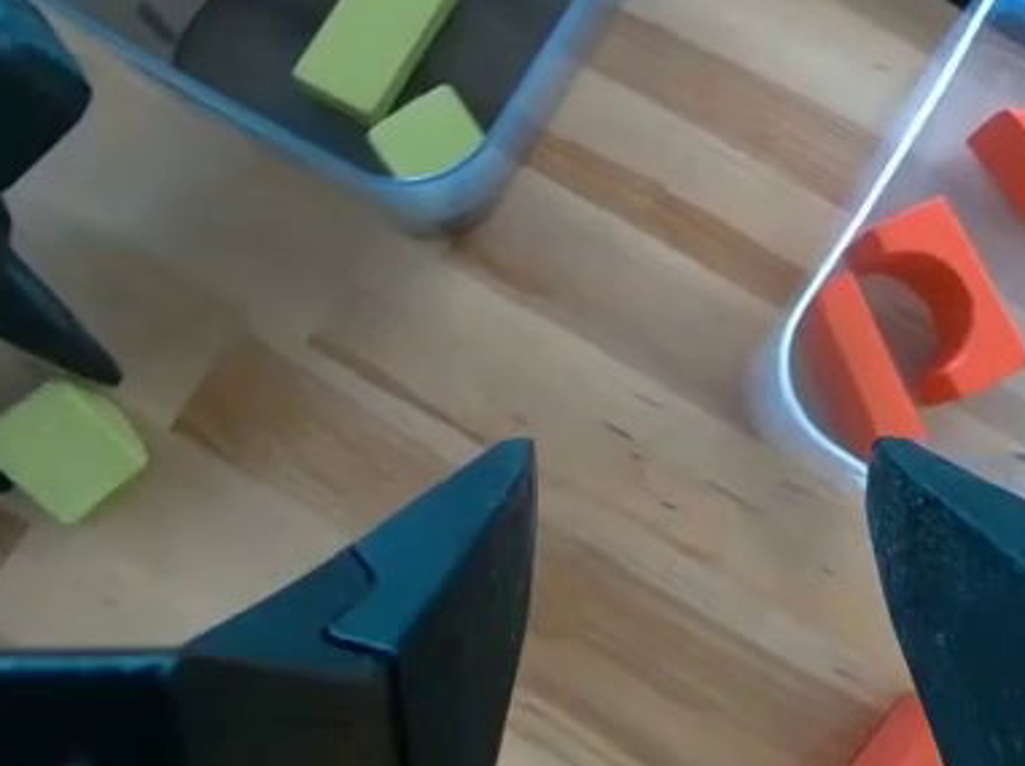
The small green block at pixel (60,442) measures 3 centimetres across.
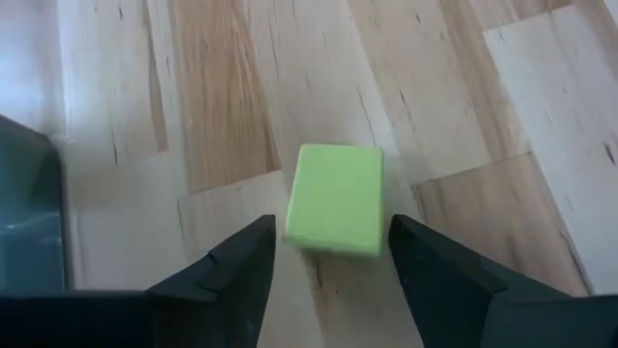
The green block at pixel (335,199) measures 3 centimetres across.
